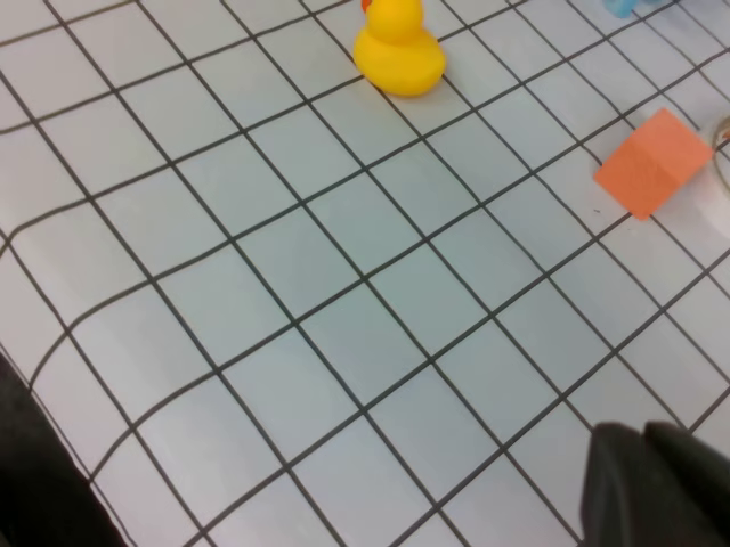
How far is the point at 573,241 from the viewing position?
0.359 m

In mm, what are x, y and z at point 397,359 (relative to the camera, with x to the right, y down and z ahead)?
(20, 29, 303)

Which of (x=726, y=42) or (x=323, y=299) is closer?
(x=323, y=299)

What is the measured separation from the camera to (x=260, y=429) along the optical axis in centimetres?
27.5

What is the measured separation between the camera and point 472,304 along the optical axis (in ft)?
1.069

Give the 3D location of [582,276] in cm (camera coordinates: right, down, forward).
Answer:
(11.5, -0.9, 35.0)

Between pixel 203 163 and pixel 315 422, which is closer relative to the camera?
pixel 315 422

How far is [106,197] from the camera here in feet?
0.999

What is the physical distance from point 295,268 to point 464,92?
0.152m

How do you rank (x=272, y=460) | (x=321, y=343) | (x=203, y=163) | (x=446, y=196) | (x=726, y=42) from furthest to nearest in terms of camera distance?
(x=726, y=42), (x=446, y=196), (x=203, y=163), (x=321, y=343), (x=272, y=460)

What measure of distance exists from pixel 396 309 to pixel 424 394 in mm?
41

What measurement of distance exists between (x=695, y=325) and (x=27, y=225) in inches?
12.53

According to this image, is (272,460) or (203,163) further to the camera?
(203,163)

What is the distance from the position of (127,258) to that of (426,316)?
0.133 m

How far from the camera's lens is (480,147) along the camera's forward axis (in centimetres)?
37.1

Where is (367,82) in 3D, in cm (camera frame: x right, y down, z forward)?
(0.8, -11.3, 37.1)

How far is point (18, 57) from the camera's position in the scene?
0.325m

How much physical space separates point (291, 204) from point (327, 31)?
115 millimetres

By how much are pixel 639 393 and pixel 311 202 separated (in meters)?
0.178

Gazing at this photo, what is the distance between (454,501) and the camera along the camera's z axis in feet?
0.923

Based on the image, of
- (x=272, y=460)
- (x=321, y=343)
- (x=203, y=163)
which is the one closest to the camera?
(x=272, y=460)

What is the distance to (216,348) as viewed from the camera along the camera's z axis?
286mm

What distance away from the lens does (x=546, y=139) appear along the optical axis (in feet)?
1.267
